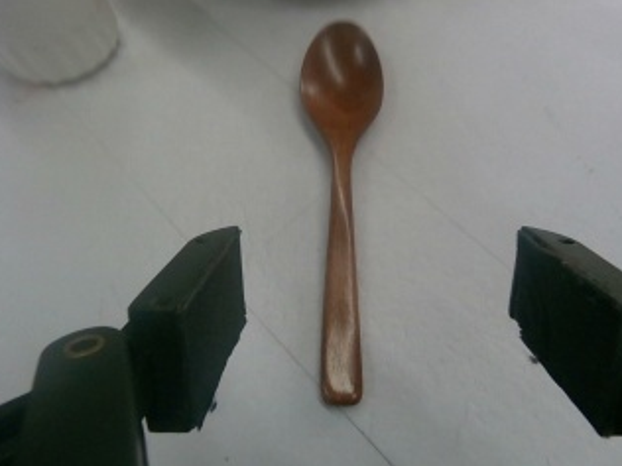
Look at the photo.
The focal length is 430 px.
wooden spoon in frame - yes
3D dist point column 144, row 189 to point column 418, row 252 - 13.0 centimetres
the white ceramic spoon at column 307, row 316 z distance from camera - can't see any white ceramic spoon
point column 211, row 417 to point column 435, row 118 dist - 17.3 centimetres
